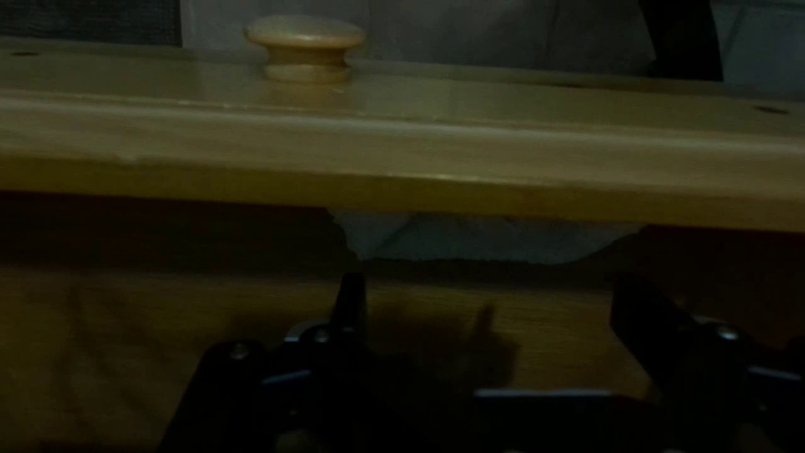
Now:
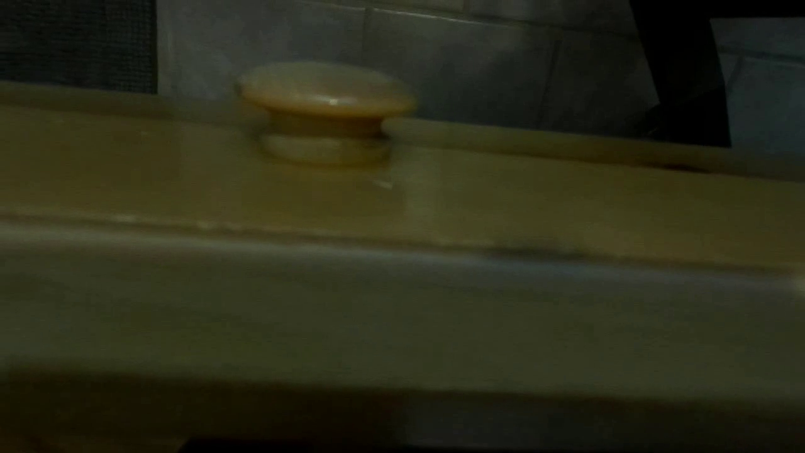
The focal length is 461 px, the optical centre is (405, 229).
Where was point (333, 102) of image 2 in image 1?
[306, 38]
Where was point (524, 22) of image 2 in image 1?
out of view
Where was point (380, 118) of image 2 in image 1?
[340, 50]
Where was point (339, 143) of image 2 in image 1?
[313, 68]
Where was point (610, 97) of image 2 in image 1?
[611, 53]
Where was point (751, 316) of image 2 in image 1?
[555, 157]
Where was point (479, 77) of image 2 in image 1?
[482, 38]
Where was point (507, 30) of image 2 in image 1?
out of view
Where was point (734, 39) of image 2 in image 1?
out of view
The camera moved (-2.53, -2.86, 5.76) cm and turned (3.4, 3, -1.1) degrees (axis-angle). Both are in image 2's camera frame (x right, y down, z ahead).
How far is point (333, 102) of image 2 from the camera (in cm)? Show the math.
In image 1: (306, 38)
Lens distortion: small
With the camera's turn undone = (306, 38) rotated by (-3.4, -3, 1.1) degrees = (286, 65)
Parallax in x = 286 − 333 = -47 px
Pixels from centre = 286 − 405 = -119 px
Depth = (focal length × move right − pixels from centre × move ahead) / parallax = (461 × (-2.53) − (-119) × 5.76) / (-47) = (-1166.33 − (-685.44)) / (-47) = -480.89 / (-47) = 10.2 cm
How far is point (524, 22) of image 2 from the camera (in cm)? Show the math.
In image 1: out of view, so can't triangulate
Estimated depth ≈ 72.1 cm
